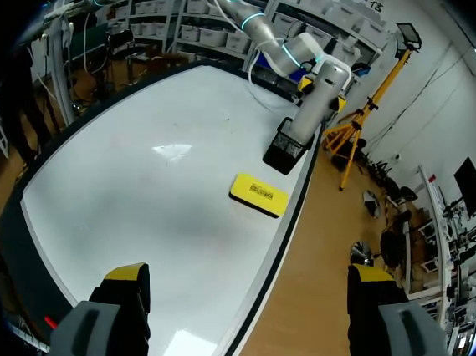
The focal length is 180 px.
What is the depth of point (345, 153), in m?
1.786
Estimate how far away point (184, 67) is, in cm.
58.9
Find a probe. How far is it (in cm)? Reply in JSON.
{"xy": [319, 96], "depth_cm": 25.6}
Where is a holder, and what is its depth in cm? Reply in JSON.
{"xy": [285, 150], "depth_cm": 36.9}
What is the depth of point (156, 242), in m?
0.251
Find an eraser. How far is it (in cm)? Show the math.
Position in the image: (260, 195)
Edge pixels: (233, 183), (286, 207)
Size in the image = sqrt((286 - 233)^2 + (207 - 183)^2) = 58 px
Actual size: about 11.1 cm
Distance from the camera = focal length * actual size / size in the image = 180 * 11.1 / 58 = 34.4 cm
